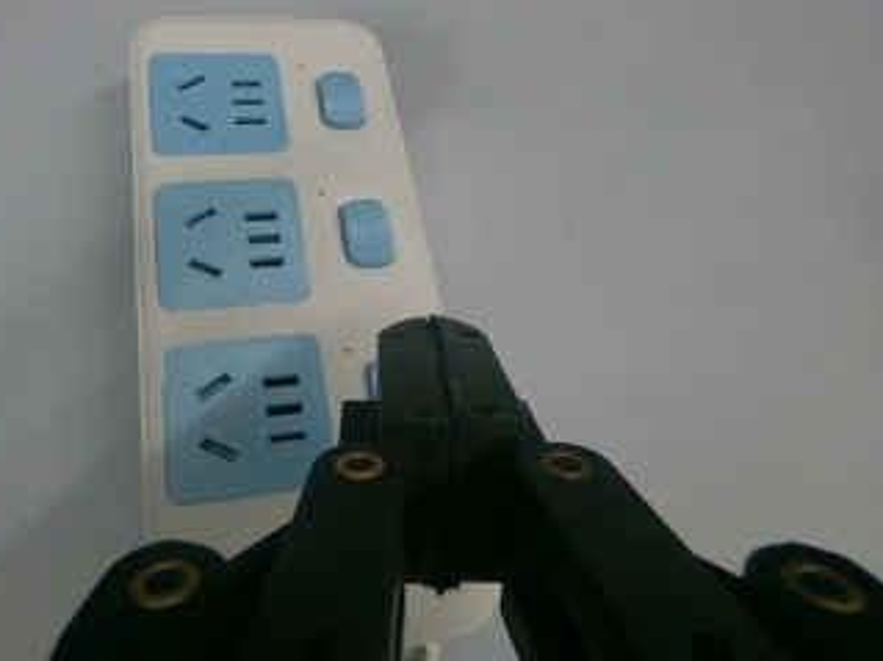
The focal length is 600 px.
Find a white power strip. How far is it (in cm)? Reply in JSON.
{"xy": [269, 275], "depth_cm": 13.9}
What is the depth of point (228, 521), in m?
0.119
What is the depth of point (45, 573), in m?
0.134
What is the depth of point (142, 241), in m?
0.138
